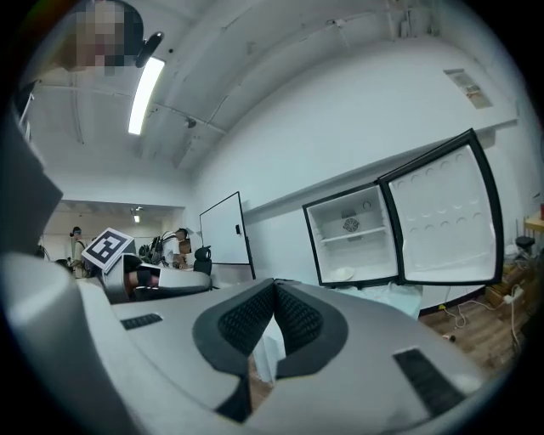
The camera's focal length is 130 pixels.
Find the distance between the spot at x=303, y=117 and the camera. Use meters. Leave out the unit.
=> 1.22
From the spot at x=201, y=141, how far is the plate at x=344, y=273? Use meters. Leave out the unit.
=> 3.10
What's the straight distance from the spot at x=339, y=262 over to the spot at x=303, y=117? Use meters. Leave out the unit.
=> 1.50
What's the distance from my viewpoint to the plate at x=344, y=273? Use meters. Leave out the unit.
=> 0.63
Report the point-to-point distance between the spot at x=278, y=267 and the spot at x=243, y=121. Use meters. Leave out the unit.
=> 2.37
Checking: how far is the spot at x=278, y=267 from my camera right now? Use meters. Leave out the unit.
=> 1.56
